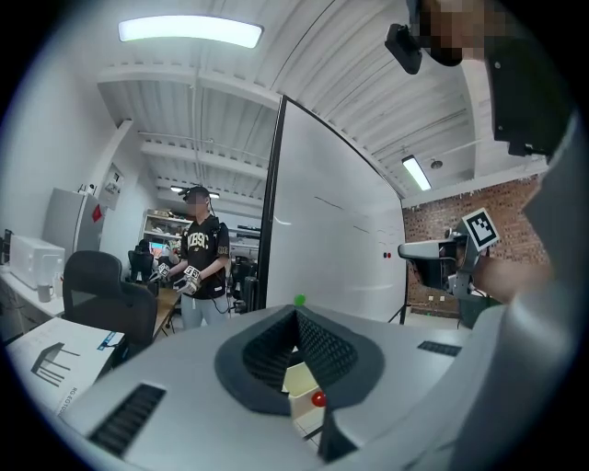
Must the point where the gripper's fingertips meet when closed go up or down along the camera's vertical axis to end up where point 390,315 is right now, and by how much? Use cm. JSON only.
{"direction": "down", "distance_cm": 44.1}

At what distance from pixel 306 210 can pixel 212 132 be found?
8.186 ft

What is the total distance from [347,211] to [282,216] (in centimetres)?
27.1

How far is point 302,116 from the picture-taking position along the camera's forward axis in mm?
407

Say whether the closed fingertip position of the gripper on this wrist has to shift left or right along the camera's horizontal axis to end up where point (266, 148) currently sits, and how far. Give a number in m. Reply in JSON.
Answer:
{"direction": "left", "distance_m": 0.507}

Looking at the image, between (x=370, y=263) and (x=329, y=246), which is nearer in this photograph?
(x=329, y=246)

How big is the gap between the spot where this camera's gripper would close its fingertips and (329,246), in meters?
0.29

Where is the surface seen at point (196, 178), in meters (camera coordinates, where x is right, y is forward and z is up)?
(-2.615, 3.101, 1.488)

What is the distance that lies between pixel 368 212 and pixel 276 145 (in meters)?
0.48

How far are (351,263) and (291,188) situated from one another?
0.32 meters

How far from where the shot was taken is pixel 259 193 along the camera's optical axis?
3.88 metres

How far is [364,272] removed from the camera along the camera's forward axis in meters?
0.50

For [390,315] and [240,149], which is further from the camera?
[240,149]

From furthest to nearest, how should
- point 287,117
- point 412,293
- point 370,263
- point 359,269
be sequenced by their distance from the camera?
point 412,293 → point 370,263 → point 359,269 → point 287,117

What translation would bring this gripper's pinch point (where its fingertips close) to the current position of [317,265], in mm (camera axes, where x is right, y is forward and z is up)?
(50, 243, -27)

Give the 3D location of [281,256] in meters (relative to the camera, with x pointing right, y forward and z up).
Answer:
(-0.029, 0.295, -0.047)

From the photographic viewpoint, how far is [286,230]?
1.024 feet

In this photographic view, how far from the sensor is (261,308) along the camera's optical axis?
0.25 meters

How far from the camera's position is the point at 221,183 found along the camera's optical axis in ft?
11.06

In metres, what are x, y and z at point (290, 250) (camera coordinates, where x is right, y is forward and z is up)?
(-0.010, 0.311, -0.036)

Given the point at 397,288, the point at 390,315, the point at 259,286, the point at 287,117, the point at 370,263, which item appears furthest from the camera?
the point at 397,288

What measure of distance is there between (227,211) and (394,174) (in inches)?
172.02

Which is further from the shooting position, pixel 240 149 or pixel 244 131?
pixel 240 149

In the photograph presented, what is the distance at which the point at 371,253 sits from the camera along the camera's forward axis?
21.65 inches

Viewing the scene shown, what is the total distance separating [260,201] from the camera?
165.88 inches

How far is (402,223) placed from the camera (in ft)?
3.28

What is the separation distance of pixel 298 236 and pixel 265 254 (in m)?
0.09
